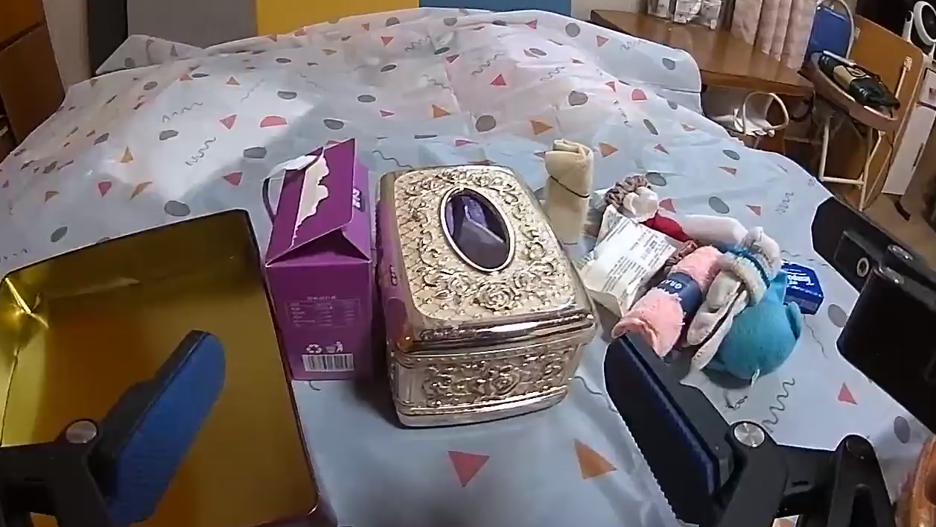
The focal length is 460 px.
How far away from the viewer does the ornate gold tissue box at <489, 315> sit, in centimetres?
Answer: 23.8 cm
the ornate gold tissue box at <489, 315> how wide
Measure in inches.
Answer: 4.6 in
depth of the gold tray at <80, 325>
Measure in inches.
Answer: 13.0 in
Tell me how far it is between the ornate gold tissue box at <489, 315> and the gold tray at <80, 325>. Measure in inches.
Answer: 14.4 in
